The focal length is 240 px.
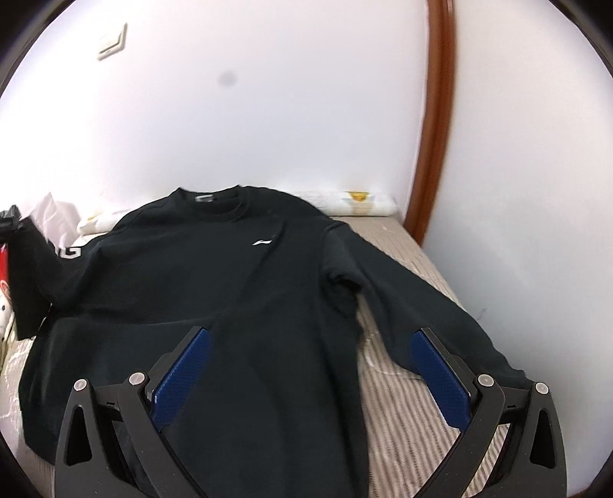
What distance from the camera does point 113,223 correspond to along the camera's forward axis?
43.1 centimetres

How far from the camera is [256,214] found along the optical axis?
479 millimetres

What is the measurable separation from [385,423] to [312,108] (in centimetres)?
55.2

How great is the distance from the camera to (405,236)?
0.491m

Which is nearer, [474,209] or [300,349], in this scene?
[300,349]

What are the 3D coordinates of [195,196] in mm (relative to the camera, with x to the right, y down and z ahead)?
(-261, -138, 470)

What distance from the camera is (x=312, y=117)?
447mm

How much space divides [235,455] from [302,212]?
1.441 ft

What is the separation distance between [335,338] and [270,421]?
114mm

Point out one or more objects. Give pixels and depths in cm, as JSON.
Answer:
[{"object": "striped cover", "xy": [399, 387], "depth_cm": 22.0}, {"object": "black long-sleeved sweatshirt", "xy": [215, 276], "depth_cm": 34.0}]

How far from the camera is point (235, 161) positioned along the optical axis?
47.2 cm

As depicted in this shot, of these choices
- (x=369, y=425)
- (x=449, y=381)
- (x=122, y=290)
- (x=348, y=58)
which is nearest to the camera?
(x=449, y=381)

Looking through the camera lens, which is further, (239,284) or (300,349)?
(239,284)

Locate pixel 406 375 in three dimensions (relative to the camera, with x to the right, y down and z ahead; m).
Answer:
(0.108, 0.133, 0.231)

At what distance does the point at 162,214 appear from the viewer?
438mm

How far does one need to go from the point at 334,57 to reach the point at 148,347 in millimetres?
603

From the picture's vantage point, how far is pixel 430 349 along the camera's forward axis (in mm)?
88

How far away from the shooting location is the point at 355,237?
0.440 metres
